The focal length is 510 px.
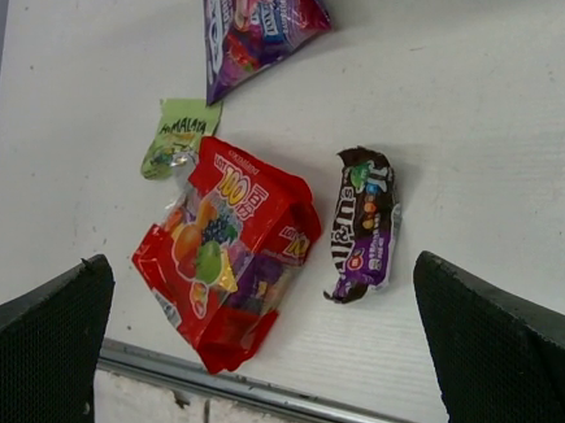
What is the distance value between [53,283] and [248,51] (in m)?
0.359

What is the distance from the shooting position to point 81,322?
12.1 cm

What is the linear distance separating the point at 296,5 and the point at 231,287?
8.93 inches

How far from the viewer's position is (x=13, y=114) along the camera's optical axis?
75.7cm

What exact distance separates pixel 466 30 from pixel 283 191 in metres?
0.176

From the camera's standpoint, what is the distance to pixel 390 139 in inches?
15.53

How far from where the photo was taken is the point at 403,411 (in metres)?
0.373

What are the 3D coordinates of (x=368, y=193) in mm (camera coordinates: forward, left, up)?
(374, -62, 13)

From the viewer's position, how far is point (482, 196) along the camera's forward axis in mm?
351

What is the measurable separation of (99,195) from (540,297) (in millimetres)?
483

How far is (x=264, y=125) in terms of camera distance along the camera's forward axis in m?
0.468

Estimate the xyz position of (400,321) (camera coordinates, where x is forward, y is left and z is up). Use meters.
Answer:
(0.379, -0.086, -0.080)

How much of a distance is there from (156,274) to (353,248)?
0.607ft

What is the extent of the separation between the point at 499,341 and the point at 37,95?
76.5 cm

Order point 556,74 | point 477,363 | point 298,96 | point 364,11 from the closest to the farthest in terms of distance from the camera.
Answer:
1. point 477,363
2. point 556,74
3. point 364,11
4. point 298,96

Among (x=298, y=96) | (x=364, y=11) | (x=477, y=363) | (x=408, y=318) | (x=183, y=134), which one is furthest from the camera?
(x=183, y=134)

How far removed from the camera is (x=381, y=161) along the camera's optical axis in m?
0.369

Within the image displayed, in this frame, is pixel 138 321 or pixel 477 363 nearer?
pixel 477 363

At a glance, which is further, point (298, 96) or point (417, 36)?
point (298, 96)

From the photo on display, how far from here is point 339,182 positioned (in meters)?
0.418

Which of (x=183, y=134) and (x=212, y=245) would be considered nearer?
(x=212, y=245)

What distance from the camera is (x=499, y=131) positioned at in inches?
13.69

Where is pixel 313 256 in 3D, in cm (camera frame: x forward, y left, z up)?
(42.5, -2.5, -3.7)
